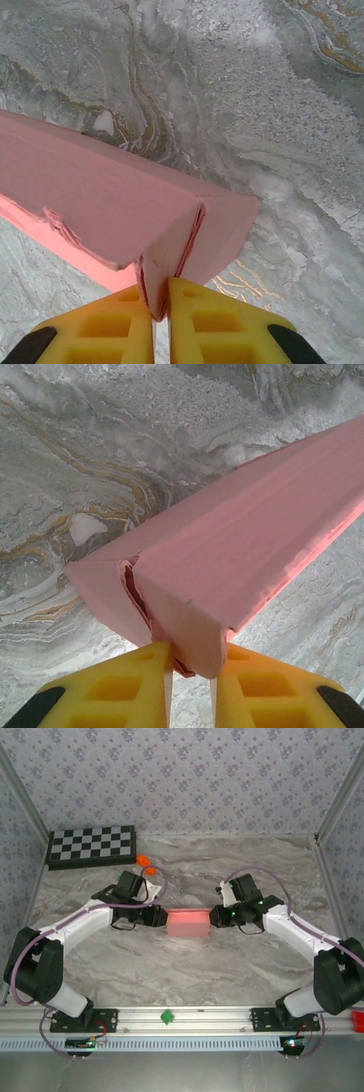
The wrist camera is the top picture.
* **the paper box at column 67, row 182 forward separation from the gripper tips along the approach axis:** 1.4cm
* **the paper box at column 67, row 182 sideways distance from gripper:** 2.9cm to the left
